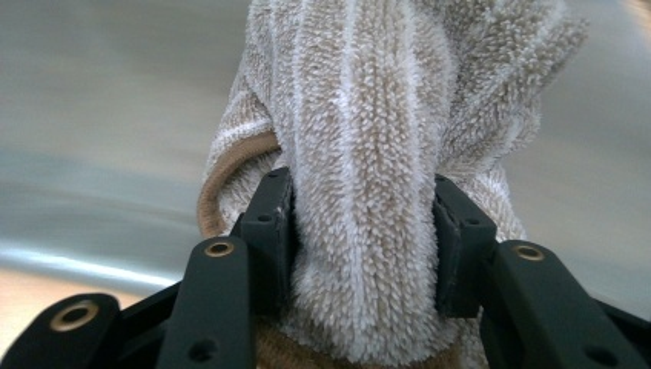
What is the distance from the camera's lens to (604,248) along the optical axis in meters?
0.171

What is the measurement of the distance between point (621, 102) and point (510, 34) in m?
0.149

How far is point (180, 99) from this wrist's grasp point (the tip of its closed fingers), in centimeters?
11.1

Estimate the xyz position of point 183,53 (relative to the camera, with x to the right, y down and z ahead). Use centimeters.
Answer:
(-7.3, -6.8, 17.2)

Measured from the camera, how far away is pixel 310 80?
85 millimetres

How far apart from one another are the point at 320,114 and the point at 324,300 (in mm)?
44

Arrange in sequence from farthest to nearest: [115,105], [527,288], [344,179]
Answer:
[115,105] > [344,179] > [527,288]

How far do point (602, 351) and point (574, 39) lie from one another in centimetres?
7.3

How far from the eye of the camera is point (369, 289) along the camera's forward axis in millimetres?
75

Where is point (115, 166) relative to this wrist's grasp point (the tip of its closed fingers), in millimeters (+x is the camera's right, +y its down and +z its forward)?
(-110, -15, 49)

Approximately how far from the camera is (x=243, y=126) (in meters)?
0.110

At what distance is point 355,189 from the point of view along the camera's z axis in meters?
0.077

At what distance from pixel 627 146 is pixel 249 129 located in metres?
0.198

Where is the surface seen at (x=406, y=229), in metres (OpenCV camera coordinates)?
(0.019, 0.010, 0.077)

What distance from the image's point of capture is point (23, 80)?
15.5 centimetres

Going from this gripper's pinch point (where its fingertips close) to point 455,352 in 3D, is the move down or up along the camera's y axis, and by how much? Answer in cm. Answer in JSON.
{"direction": "down", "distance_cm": 3.4}

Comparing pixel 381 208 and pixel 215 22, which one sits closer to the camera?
pixel 381 208

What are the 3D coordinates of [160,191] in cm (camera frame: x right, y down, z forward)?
(-8.0, 0.3, 16.1)

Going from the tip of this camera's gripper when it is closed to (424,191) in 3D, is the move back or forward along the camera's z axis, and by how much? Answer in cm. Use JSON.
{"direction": "back", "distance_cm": 3.2}

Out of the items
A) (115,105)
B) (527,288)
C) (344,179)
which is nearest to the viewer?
(527,288)

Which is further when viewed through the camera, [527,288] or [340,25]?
[340,25]

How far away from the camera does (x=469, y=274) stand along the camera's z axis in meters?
0.073

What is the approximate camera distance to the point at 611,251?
171mm

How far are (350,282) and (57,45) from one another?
0.612 ft

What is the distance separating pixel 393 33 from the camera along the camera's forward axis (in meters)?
0.085
